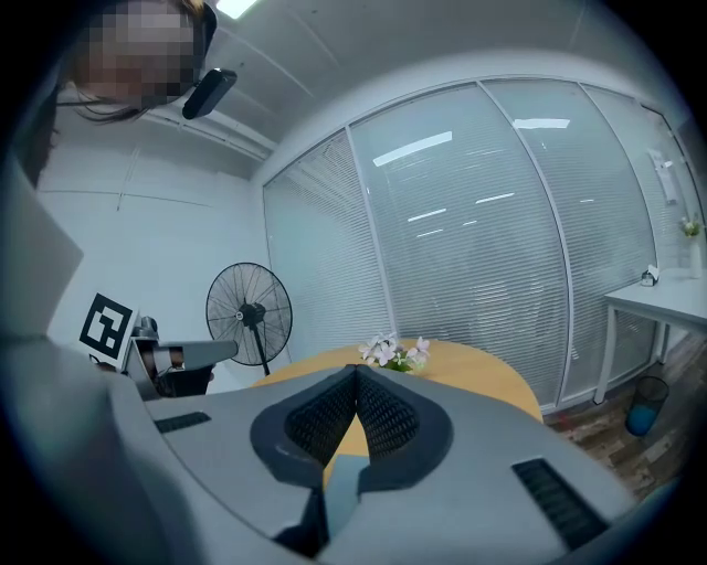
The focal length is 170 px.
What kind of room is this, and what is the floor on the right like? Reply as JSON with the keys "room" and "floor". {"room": "indoor room with glass partition walls and blinds", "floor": "wood-look planks"}
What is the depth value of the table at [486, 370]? approximately 16.6 inches
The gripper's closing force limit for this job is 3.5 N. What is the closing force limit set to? The closing force limit is set to 3.5 N.
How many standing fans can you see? One fan.
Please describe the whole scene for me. A gripper with dark, textured fingers points towards a round, yellowish wooden table with pale flowers on it. Behind it are a black standing fan and a glass partition with blinds, and to the right are a white table and a bin on the floor. On the left there is a black and white square marker, and part of a person with a blurred face is at the top.
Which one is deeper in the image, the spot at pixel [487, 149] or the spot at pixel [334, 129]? the spot at pixel [334, 129]
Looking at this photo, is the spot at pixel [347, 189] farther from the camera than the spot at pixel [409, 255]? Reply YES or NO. YES
